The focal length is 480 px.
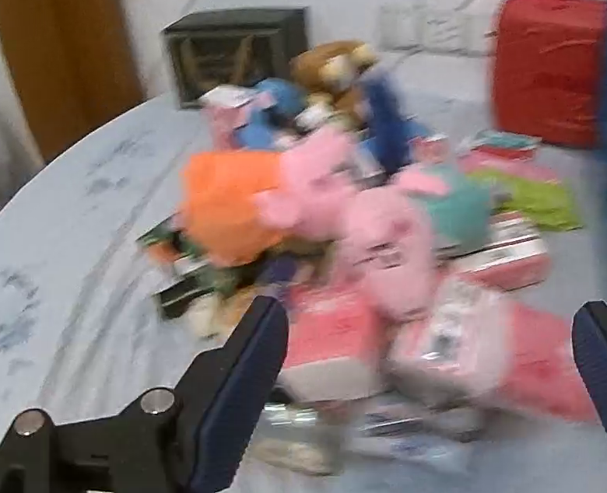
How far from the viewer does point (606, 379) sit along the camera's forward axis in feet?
0.270

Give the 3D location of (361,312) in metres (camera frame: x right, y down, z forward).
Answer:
(0.050, 0.059, 0.423)

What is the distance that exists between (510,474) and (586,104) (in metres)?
0.529

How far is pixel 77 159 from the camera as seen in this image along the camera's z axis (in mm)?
899

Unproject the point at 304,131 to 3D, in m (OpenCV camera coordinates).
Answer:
(-0.001, -0.137, 0.571)

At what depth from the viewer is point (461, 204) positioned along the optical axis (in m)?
0.439

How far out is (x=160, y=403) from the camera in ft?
0.276

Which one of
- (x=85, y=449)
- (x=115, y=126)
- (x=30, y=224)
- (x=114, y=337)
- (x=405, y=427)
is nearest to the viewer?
(x=85, y=449)

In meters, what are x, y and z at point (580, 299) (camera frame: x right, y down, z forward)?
(0.302, 0.068, 0.467)

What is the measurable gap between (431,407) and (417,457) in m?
0.047

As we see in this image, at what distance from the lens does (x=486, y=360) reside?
1.207ft

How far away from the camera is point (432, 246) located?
428 millimetres

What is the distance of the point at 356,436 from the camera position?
39.8cm

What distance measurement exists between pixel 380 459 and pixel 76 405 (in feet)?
1.099

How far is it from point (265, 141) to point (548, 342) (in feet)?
1.310

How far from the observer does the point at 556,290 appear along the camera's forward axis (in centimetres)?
48.5

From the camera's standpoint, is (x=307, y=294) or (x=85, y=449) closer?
(x=85, y=449)

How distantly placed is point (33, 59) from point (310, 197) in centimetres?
97.1

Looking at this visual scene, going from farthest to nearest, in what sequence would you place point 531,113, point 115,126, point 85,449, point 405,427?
point 115,126, point 531,113, point 405,427, point 85,449

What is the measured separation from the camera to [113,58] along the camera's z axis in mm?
984

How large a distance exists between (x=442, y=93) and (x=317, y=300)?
22.05 inches

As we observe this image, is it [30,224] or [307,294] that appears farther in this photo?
[30,224]

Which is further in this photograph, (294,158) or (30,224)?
(30,224)
